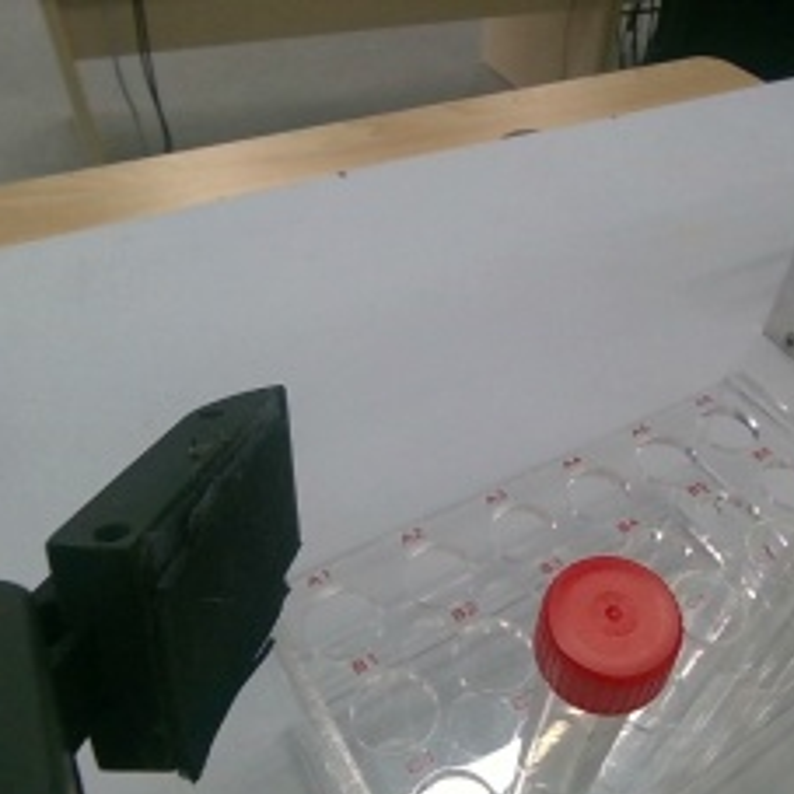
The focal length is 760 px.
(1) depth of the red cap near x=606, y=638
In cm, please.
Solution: Close to 10.5 cm.
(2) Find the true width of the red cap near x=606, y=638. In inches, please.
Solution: About 0.8 in.
